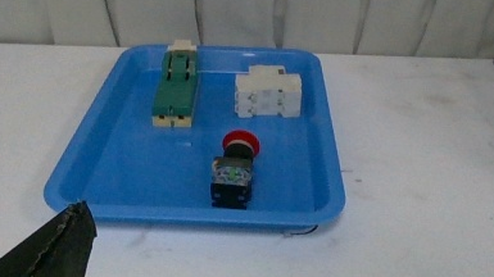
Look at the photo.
Suppose you drive the end effector forward by 0.6 m. Would you still come up short of the button at (236, 168)?
Answer: No.
Where does the button at (236, 168) sit, left or right, with respect to the gripper?
Answer: Left for the button at (236, 168).
